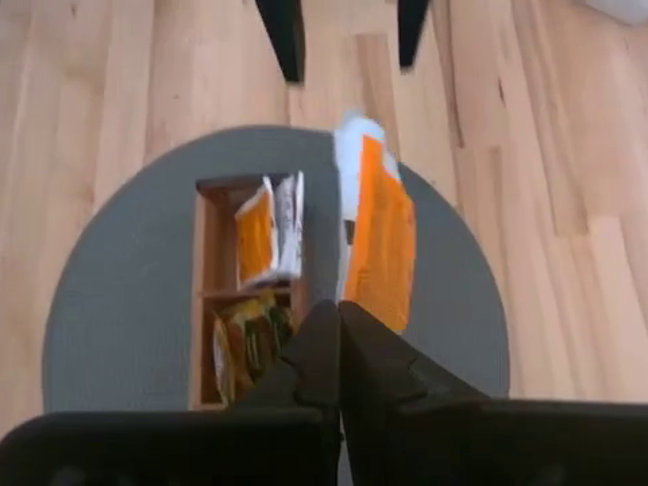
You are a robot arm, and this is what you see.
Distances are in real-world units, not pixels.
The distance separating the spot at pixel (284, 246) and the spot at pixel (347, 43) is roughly 23.1 cm.
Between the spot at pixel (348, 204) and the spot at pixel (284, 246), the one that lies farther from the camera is the spot at pixel (284, 246).
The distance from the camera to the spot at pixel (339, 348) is 8.1 cm.
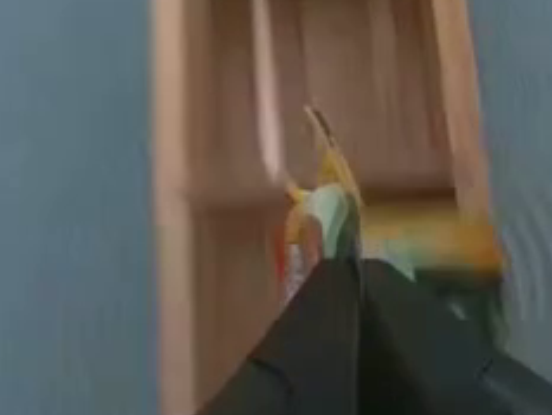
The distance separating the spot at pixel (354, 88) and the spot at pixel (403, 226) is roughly 6.5 cm.
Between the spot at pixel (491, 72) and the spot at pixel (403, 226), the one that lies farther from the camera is the spot at pixel (491, 72).
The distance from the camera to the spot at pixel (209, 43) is 21.8 cm.
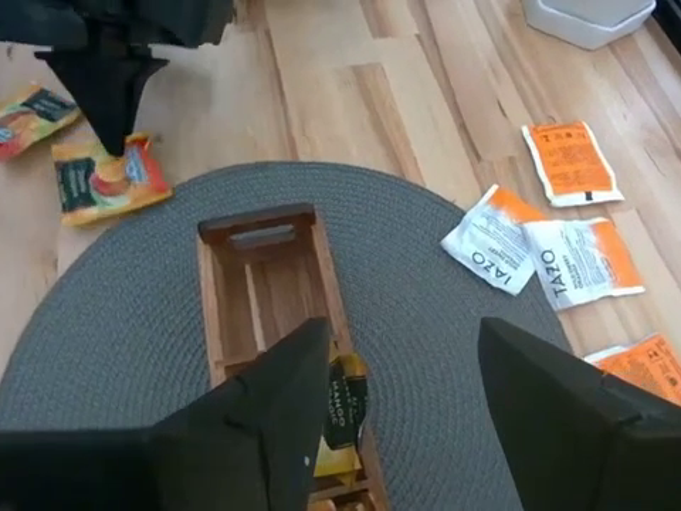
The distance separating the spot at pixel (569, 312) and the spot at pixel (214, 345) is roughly 24.2 cm.
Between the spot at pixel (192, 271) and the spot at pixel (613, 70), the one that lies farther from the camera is the spot at pixel (613, 70).
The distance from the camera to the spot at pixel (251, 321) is 31.0 cm.
